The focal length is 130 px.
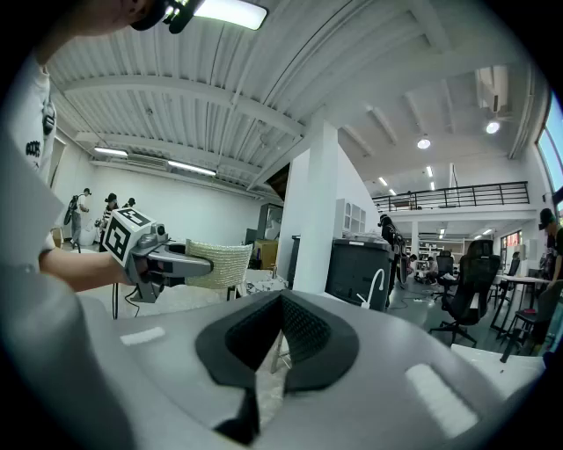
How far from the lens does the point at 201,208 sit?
3589mm

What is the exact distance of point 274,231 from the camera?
2832 millimetres

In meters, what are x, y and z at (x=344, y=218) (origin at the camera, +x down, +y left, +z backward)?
(-0.133, -1.142, -2.338)

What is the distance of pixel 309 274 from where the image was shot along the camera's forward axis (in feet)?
3.512

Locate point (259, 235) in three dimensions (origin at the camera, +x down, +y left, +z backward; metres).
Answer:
(0.235, 0.511, -2.965)

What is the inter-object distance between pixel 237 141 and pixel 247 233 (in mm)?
2620

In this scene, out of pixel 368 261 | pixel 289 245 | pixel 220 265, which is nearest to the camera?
pixel 220 265

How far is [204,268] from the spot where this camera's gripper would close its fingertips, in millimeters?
150

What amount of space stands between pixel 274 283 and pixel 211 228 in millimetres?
3233

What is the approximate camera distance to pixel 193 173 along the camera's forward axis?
3.378 meters

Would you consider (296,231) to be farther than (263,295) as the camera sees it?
Yes

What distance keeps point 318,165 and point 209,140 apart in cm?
218.3

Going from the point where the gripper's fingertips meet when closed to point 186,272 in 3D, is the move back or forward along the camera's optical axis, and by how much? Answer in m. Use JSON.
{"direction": "forward", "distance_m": 0.073}

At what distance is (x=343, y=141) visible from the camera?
4541mm

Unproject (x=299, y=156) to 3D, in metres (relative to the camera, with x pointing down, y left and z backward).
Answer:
(-1.194, -0.288, -2.122)

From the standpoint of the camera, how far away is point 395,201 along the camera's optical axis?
4.682 m

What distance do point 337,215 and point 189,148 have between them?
3382 mm

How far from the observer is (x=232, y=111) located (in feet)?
4.237

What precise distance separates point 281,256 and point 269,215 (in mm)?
1176

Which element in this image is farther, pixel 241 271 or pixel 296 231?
pixel 296 231

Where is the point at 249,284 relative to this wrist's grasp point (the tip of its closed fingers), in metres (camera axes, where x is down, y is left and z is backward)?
(0.461, 0.284, -0.985)

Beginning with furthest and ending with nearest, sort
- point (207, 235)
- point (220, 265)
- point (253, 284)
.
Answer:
point (207, 235) → point (253, 284) → point (220, 265)

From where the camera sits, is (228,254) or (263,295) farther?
(228,254)

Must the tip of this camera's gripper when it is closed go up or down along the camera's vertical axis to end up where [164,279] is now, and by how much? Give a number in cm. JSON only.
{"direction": "down", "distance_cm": 4.7}

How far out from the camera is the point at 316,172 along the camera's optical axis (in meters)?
1.203

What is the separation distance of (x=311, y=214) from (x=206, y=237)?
3.548 meters

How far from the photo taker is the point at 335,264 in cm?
117.6
